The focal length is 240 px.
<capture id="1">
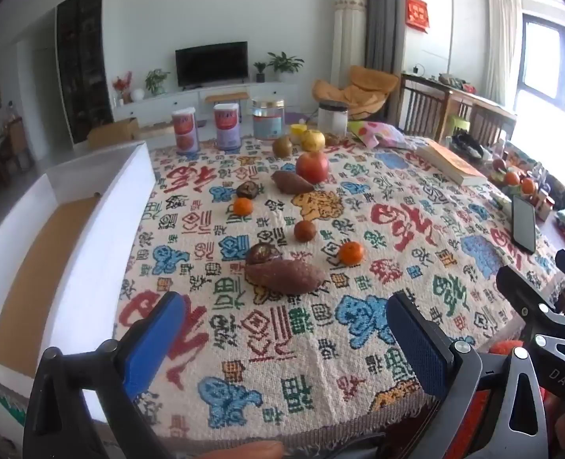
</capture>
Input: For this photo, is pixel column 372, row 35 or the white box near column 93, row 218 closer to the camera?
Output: The white box near column 93, row 218.
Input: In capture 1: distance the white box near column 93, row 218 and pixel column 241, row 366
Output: Approximately 24.3 centimetres.
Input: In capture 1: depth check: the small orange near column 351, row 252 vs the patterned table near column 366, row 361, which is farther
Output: The small orange.
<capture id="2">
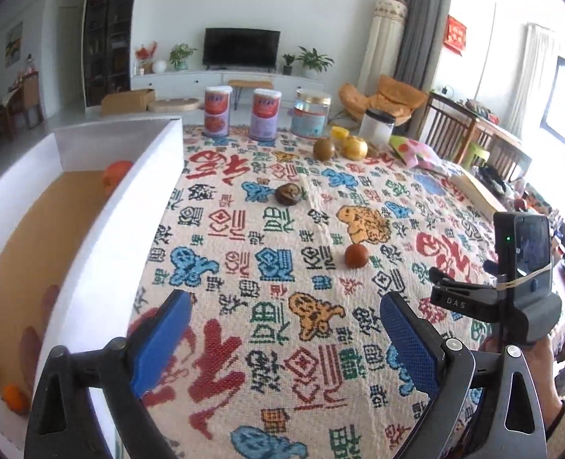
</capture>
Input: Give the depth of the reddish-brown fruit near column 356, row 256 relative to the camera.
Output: Approximately 28.8 centimetres.
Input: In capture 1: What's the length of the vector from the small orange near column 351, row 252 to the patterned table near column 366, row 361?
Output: Approximately 14.3 centimetres.
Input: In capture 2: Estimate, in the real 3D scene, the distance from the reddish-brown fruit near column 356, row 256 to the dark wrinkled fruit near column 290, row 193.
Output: Approximately 13.9 centimetres.
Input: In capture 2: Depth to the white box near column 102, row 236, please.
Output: Approximately 15.8 centimetres.
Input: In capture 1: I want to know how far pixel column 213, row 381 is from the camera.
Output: Approximately 20.1 centimetres.
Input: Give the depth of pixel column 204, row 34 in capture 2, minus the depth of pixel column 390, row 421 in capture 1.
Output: 187.7 centimetres.
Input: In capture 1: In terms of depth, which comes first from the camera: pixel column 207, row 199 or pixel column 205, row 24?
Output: Pixel column 207, row 199.
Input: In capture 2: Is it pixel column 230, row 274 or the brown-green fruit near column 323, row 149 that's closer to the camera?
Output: Pixel column 230, row 274.
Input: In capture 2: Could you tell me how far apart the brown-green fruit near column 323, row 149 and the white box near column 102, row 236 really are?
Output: Approximately 44.4 centimetres.
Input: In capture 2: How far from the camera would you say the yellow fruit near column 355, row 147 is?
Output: Approximately 52.2 centimetres.
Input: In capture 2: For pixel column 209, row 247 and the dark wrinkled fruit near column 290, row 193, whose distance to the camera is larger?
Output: The dark wrinkled fruit near column 290, row 193.
